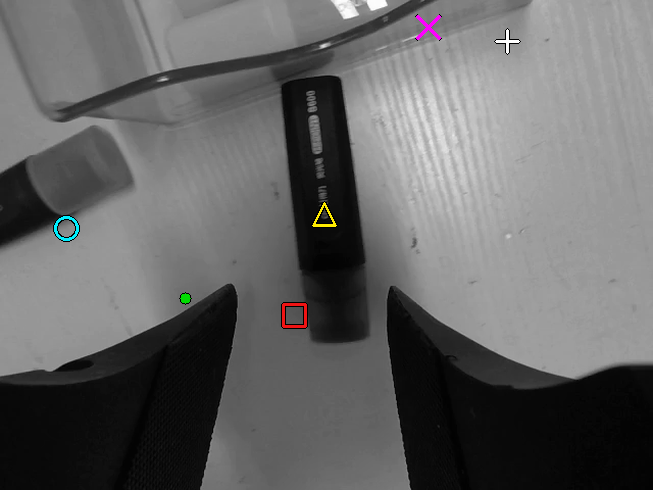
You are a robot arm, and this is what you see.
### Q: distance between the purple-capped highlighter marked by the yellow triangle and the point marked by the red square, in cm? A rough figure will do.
The distance from the purple-capped highlighter marked by the yellow triangle to the point marked by the red square is 5 centimeters.

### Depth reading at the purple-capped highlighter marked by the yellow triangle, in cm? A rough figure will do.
The depth of the purple-capped highlighter marked by the yellow triangle is 16 centimeters.

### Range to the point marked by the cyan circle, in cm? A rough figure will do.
The depth at the point marked by the cyan circle is 18 centimeters.

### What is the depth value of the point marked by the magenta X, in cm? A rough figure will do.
From the lens, the point marked by the magenta X is about 15 centimeters away.

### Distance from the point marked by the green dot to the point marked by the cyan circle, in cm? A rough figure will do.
From the point marked by the cyan circle to the point marked by the green dot it is 6 centimeters.

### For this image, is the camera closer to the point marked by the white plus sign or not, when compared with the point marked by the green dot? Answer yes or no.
yes

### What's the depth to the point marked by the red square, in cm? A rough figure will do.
The distance between the lens and the point marked by the red square is 18 centimeters.

